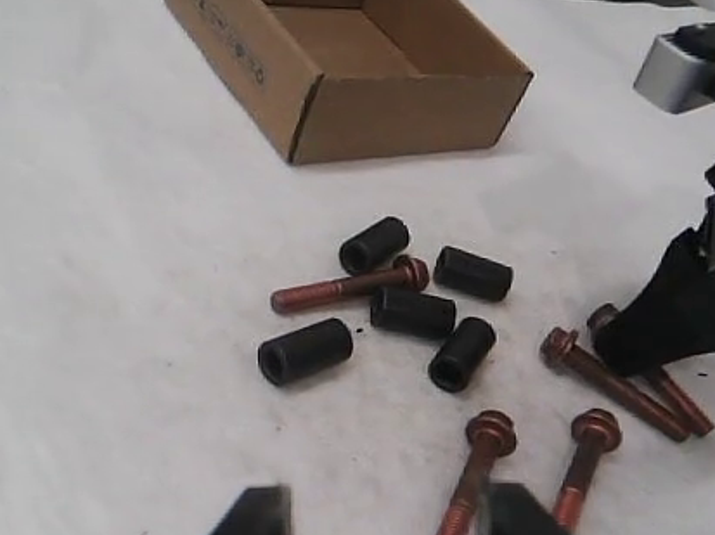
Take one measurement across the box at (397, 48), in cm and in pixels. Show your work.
Real size ≈ 16.7 cm
Endpoints: (201, 48), (508, 48)
Size in pixels = 508 - 201 = 307 px
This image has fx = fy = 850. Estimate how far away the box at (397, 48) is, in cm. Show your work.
Distance = focal length · real size / size in pixels = 850 · 16.7 / 307 = 46.2 cm
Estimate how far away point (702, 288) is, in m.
0.327
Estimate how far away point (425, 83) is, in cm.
41.9
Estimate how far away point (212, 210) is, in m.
0.367
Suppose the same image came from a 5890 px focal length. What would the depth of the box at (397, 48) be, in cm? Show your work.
Distance = focal length · real size / size in pixels = 5890 · 16.7 / 307 = 320.4 cm
